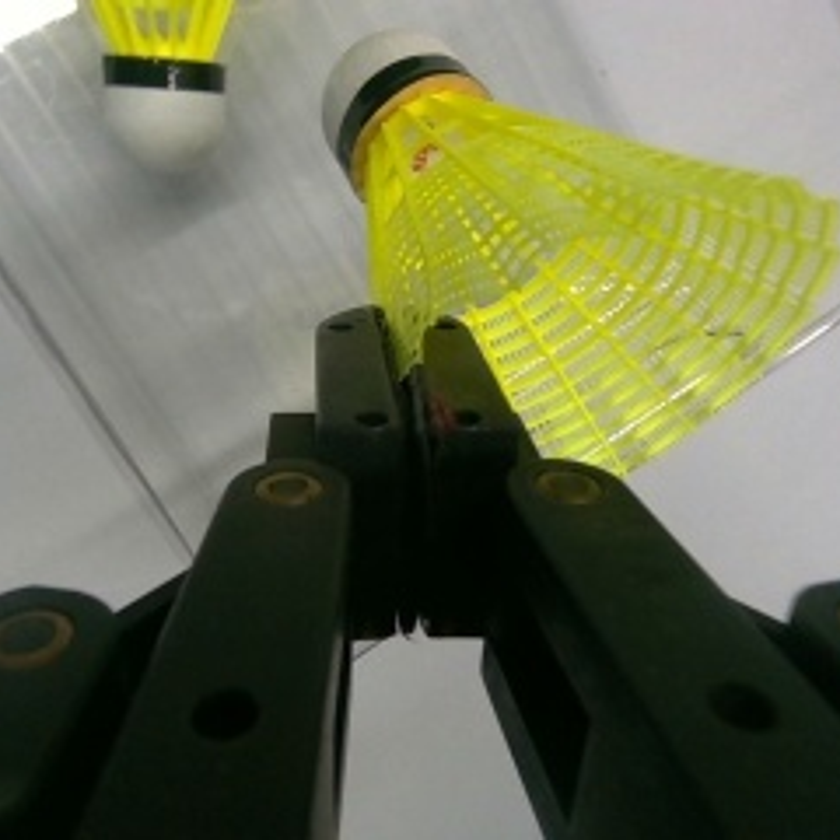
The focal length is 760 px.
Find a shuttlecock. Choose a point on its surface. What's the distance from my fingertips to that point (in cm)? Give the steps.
Where the fingertips would meet: at (380, 387), depth ≈ 10.8 cm
Shuttlecock: at (159, 124), depth ≈ 16.1 cm
Forward = object depth - fingertip depth = 16.1 - 10.8 = 5.3 cm
Right of the fingertips ≈ -4.5 cm
Down from the fingertips ≈ -5.8 cm
Straight-line distance = √(forward² + right² + down²) = √(5.3² + (-4.5)² + (-5.8)²) = 9.1 cm
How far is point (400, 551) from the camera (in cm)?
8.8
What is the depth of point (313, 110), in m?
0.19
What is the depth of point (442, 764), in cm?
22.3
